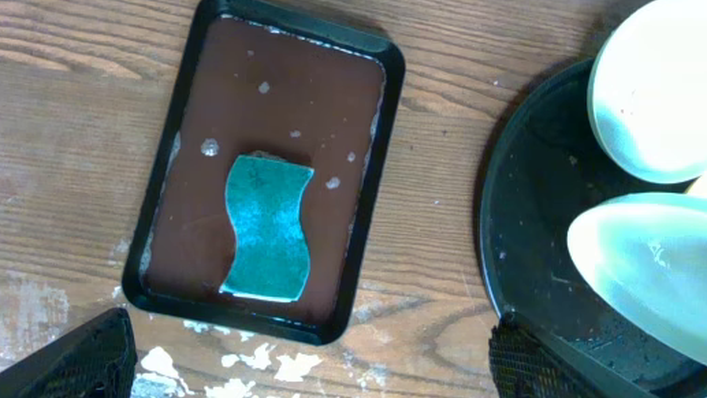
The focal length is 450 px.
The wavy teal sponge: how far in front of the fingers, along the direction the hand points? 251 mm
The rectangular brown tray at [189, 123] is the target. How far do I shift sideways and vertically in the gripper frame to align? 110 mm to the left, 58 mm down
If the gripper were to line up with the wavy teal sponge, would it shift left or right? Left
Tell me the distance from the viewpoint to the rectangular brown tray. 393 mm
